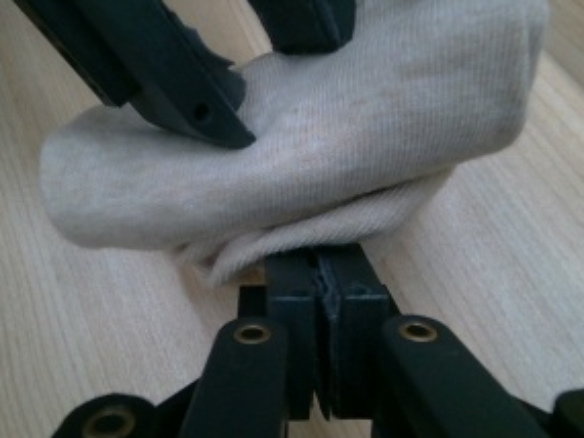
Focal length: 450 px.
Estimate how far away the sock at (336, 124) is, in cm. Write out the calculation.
True size ≈ 8.3 cm
Edge pixels: (80, 244), (546, 26)
Apparent size = √((546 − 80)² + (244 − 26)²) = 514 px
Distance = focal length × true size ÷ apparent size = 450 × 8.3 ÷ 514 = 7.3 cm
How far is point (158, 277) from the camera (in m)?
0.116
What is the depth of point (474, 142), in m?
0.067
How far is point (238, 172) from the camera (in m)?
0.072
